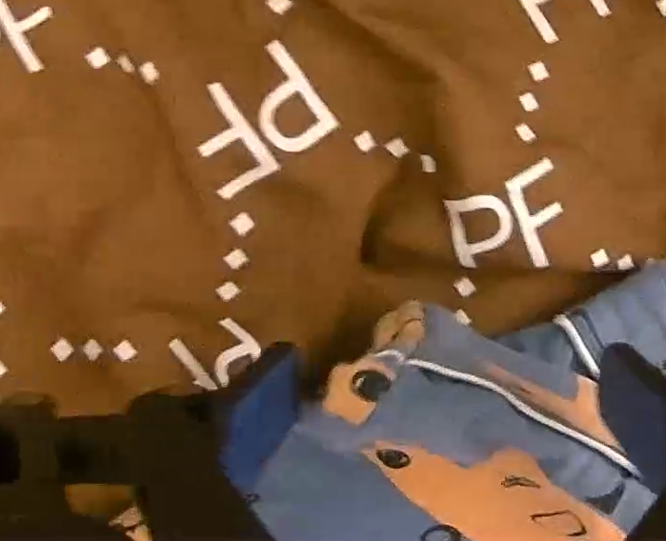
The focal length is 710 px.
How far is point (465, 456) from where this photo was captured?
0.576 ft

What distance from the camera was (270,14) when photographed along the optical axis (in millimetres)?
155

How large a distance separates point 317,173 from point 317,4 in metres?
0.039

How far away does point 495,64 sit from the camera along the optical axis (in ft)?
0.533

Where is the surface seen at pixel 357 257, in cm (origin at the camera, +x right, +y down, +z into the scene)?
(0.6, -0.3, 17.3)

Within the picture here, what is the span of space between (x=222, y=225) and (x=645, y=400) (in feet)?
0.330

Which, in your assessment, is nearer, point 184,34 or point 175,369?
point 184,34

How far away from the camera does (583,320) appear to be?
0.175 metres

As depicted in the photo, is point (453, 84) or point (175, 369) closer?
point (453, 84)

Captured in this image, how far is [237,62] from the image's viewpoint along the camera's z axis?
156 mm

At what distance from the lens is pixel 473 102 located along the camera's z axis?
158 millimetres

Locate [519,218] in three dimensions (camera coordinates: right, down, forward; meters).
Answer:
(0.045, -0.012, 0.164)

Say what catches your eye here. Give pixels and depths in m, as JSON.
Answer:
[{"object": "blue pants", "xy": [445, 459], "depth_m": 0.177}]

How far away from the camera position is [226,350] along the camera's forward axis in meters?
0.178

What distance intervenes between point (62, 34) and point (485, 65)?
10.4 cm

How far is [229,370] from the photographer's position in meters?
0.181

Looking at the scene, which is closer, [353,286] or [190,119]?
[190,119]

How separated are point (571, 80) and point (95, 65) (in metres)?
0.119
